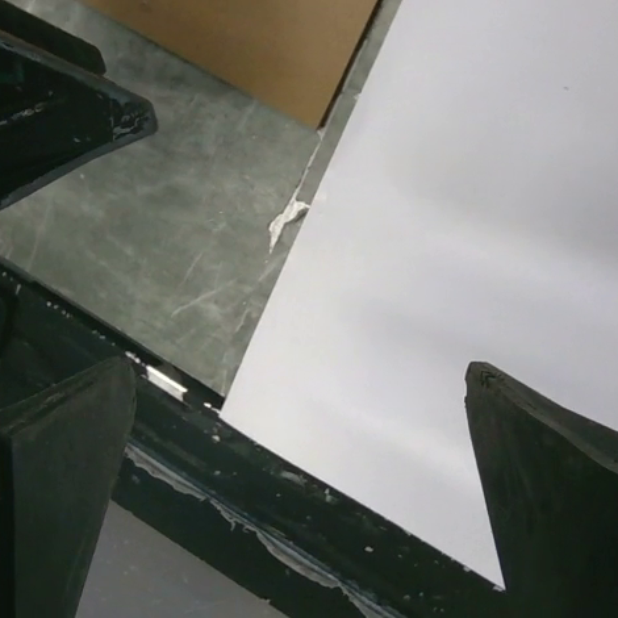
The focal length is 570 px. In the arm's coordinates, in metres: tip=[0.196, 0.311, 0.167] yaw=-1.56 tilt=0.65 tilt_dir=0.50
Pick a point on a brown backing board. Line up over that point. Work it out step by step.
Brown backing board: at (272, 36)
Spot straight below the gripper: (413, 249)
Gap right in the image ≈ -0.072 m
Gap up in the image ≈ 0.101 m
Image right, in the arm's axes = (cos(yaw), sin(yaw)) = (cos(-1.56), sin(-1.56)) = (0.011, -1.000)
Image up, in the arm's axes = (-sin(yaw), cos(yaw)) = (1.000, 0.011)
Move = gap right × image right + gap up × image up = -0.072 × (0.011, -1.000) + 0.101 × (1.000, 0.011) = (0.100, 0.073) m
Goal = tip + move = (0.196, 0.311) + (0.100, 0.073) = (0.296, 0.384) m
Distance to move = √(0.100² + 0.073²) = 0.124 m
Lined up already (within 0.02 m)? 0.124 ≥ 0.02, so no
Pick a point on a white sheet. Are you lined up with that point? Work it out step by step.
White sheet: at (585, 222)
Spot straight below the gripper: (413, 249)
Gap right in the image ≈ 0.078 m
Gap up in the image ≈ 0.017 m
Image right, in the arm's axes = (cos(yaw), sin(yaw)) = (cos(-1.56), sin(-1.56)) = (0.011, -1.000)
Image up, in the arm's axes = (-sin(yaw), cos(yaw)) = (1.000, 0.011)
Move = gap right × image right + gap up × image up = 0.078 × (0.011, -1.000) + 0.017 × (1.000, 0.011) = (0.018, -0.078) m
Goal = tip + move = (0.196, 0.311) + (0.018, -0.078) = (0.214, 0.233) m
Distance to move = √(0.018² + (-0.078)²) = 0.080 m
Lined up (within 0.02 m)? 0.080 ≥ 0.02, so no
